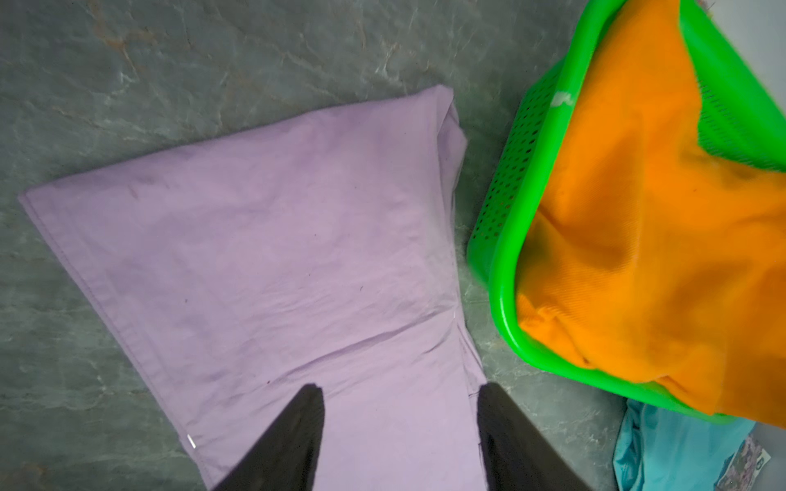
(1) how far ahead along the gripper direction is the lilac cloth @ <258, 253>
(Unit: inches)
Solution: 4.7
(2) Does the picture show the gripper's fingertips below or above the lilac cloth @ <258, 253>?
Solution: below
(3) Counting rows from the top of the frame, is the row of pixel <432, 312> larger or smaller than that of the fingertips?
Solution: smaller
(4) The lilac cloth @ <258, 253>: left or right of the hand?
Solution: left
